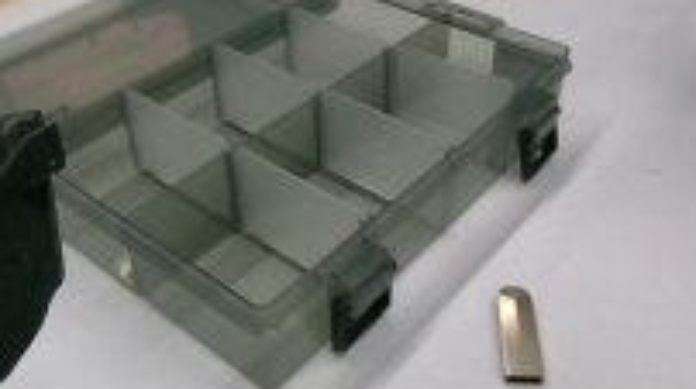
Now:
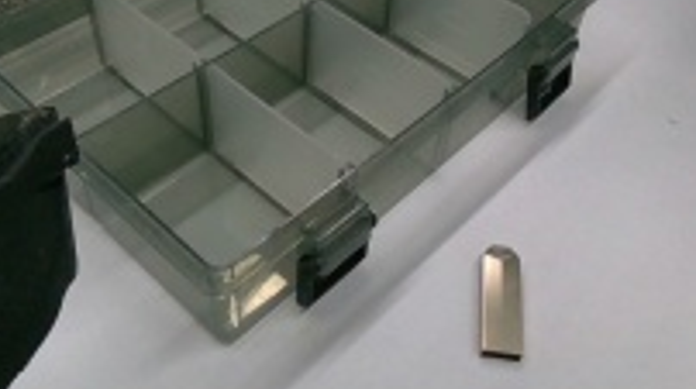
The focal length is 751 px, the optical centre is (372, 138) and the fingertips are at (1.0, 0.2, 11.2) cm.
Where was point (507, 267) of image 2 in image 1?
[520, 304]
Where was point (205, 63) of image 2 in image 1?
[232, 148]
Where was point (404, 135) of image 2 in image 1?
[414, 189]
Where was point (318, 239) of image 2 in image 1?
[346, 281]
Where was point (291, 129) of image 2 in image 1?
[314, 192]
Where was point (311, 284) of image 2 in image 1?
[344, 328]
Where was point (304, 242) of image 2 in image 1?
[334, 285]
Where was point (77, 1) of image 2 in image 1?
[114, 111]
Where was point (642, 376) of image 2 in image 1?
out of view
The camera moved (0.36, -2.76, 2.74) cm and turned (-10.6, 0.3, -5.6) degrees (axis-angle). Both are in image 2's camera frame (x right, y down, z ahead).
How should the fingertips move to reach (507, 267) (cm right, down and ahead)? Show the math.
In image 1: (520, 304)
Lens distortion: small
Corrected for the turn = (520, 304) rotated by (10.6, -0.3, 5.6) degrees = (503, 176)
Parallax in y = 176 - 267 = -91 px
Pixels from centre = 176 - 138 = 38 px
Depth = (focal length * move down - pixels from centre * move ahead) / parallax = (751 * (-2.76) - 38 * 2.74) / (-91) = (-2072.76 - 104.12) / (-91) = -2176.88 / (-91) = 23.9 cm
Right of the camera = (x - centre x) * depth / focal length = (507 - 372) * 23.9 / 751 = 4.3 cm
Down from the camera = (y - centre y) * depth / focal length = (267 - 138) * 23.9 / 751 = 4.1 cm
From the fingertips = (right, down, depth) - fingertips = (4.3, 4.1, 23.9) - (1.0, 0.2, 11.2) = (3.3, 3.9, 12.7) cm
Between the fingers? no
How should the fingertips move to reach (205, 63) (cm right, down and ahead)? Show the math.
In image 1: (232, 148)
Lens distortion: small
Corrected for the turn = (232, 148) rotated by (10.6, -0.3, 5.6) degrees = (232, -6)
Parallax in y = -6 - 63 = -69 px
Pixels from centre = -6 - 138 = -144 px
Depth = (focal length * move down - pixels from centre * move ahead) / parallax = (751 * (-2.76) - (-144) * 2.74) / (-69) = (-2072.76 - (-394.56)) / (-69) = -1678.2 / (-69) = 24.3 cm
Right of the camera = (x - centre x) * depth / focal length = (205 - 372) * 24.3 / 751 = -5.4 cm
Down from the camera = (y - centre y) * depth / focal length = (63 - 138) * 24.3 / 751 = -2.4 cm
From the fingertips = (right, down, depth) - fingertips = (-5.4, -2.4, 24.3) - (1.0, 0.2, 11.2) = (-6.4, -2.6, 13.1) cm
Between the fingers? no
